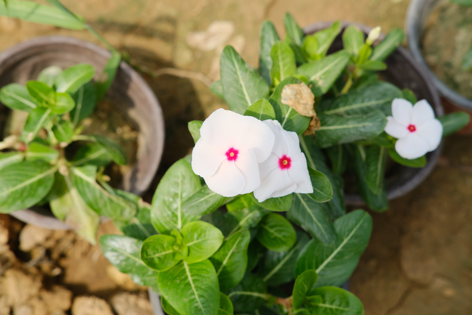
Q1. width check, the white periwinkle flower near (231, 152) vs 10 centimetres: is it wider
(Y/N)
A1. N.

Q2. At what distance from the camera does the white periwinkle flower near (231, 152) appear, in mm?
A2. The camera is 235 millimetres from the white periwinkle flower near (231, 152).

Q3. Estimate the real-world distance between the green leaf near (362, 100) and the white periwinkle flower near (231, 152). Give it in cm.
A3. I get 13.6 centimetres.

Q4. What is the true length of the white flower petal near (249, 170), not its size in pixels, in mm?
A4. 20 millimetres, roughly.

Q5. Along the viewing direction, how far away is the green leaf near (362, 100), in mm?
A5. Depth: 325 millimetres.

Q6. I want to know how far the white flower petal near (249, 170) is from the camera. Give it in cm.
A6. 22.6 centimetres, roughly.

